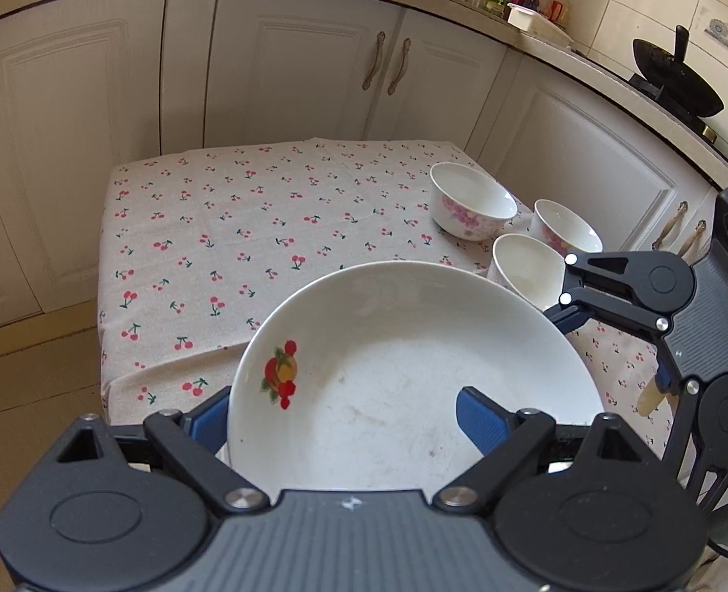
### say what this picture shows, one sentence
A gripper with blue pads is at a large white plate above a cloth-covered table in a kitchen, with more grippers and some bowls to the right.

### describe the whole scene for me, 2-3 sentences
A dark grey gripper in the foreground has its blue-padded jaws around a white plate with a red and yellow fruit design. Behind it is a table with a cherry-print cloth and three white bowls, and part of another gripper is visible on the right. White cabinets and a countertop with a black pan on it line the background.

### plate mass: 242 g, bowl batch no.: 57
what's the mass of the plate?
The plate's mass is 242 g.

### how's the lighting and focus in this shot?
Evenly lit, mostly sharp

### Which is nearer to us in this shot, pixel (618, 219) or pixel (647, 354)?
pixel (647, 354)

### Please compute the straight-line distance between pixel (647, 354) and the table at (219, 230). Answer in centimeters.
52.4

